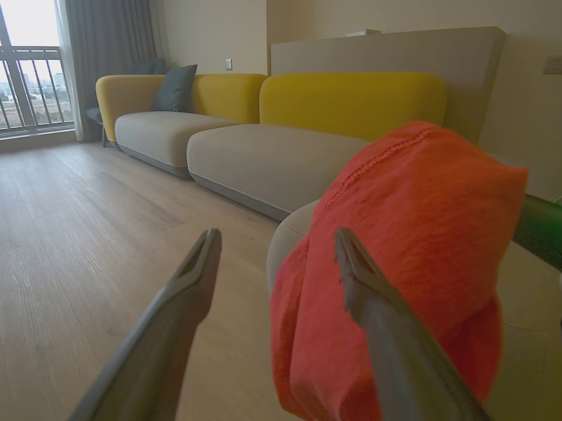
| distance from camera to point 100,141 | 2.99 m |
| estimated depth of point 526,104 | 1.42 m |
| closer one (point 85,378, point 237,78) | point 85,378 |
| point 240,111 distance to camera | 2.00 m |
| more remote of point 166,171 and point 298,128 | point 166,171 |
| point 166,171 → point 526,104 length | 2.23 m |
